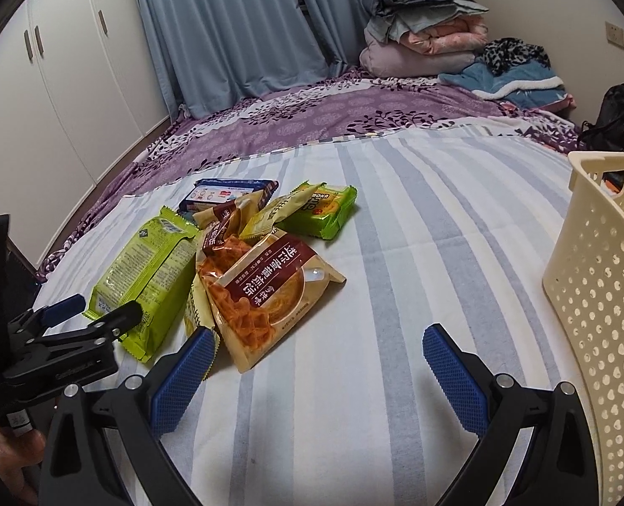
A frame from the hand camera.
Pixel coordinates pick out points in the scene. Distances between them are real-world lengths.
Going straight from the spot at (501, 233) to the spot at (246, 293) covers 22.2 centimetres.
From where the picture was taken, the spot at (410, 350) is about 14.8 centimetres away.
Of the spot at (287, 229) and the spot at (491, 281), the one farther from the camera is the spot at (287, 229).
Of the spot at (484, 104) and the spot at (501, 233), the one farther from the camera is the spot at (484, 104).
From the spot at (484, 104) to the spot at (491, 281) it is 86.7 centimetres.
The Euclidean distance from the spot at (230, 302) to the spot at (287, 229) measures 10.3 centimetres.
